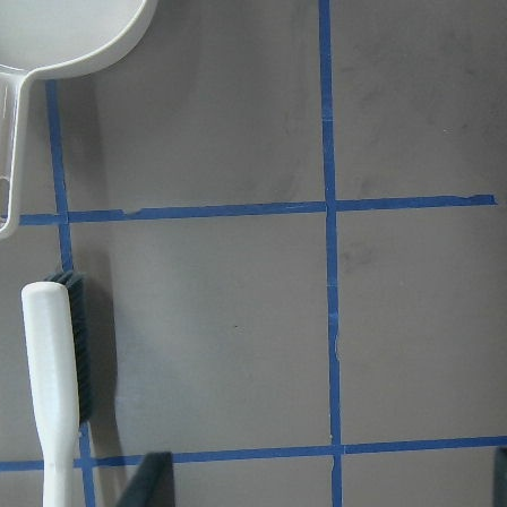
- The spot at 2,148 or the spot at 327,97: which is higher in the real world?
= spot at 2,148
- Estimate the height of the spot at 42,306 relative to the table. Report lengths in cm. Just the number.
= 5.8
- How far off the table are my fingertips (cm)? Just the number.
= 33.4
